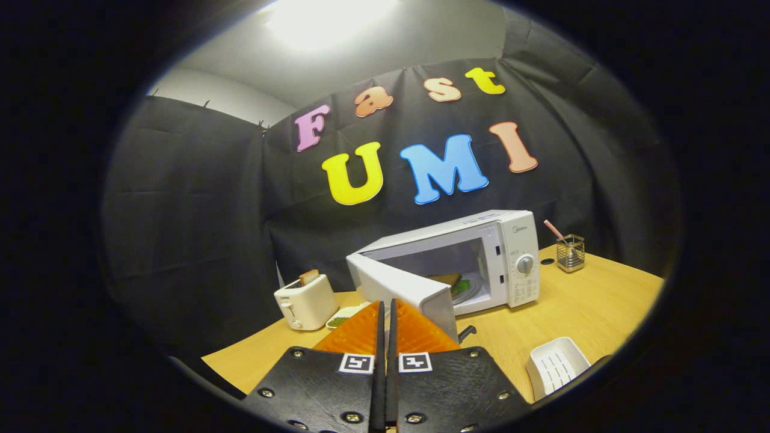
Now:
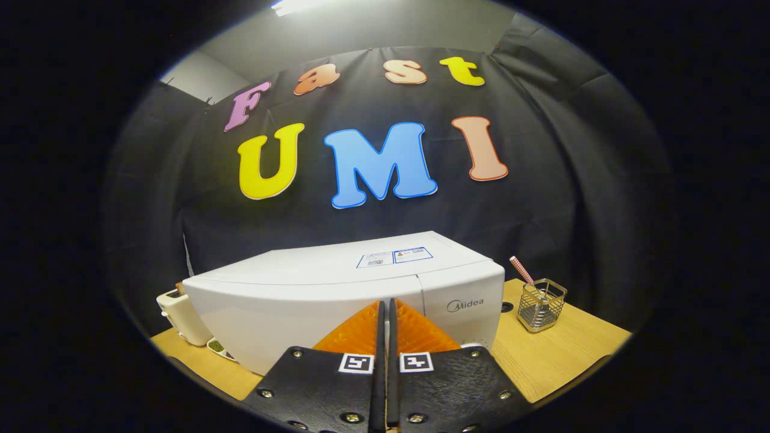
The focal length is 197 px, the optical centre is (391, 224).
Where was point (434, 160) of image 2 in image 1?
[482, 161]
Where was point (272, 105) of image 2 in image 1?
[340, 127]
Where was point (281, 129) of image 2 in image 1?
[359, 148]
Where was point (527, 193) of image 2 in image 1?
[553, 177]
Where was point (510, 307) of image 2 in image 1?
[552, 260]
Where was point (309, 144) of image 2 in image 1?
[386, 158]
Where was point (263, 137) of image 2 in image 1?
[345, 155]
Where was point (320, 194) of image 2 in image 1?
[405, 195]
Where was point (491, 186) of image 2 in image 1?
[527, 175]
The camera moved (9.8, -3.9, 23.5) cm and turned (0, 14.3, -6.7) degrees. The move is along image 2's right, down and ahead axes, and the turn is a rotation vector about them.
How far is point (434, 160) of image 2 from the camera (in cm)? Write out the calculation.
Match in image 1: (482, 161)
Lens distortion: too large to triangulate
Depth ~ 58.7 cm
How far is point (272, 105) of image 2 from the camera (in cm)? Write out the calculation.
Match in image 1: (340, 127)
Lens distortion: too large to triangulate
Depth ~ 59.5 cm
